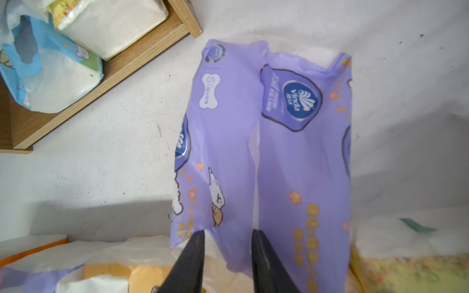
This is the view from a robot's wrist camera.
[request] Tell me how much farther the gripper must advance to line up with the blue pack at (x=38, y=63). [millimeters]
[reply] 97 millimeters
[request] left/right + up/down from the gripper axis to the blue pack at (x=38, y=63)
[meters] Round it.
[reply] 0.17 meters to the left, 0.08 meters up
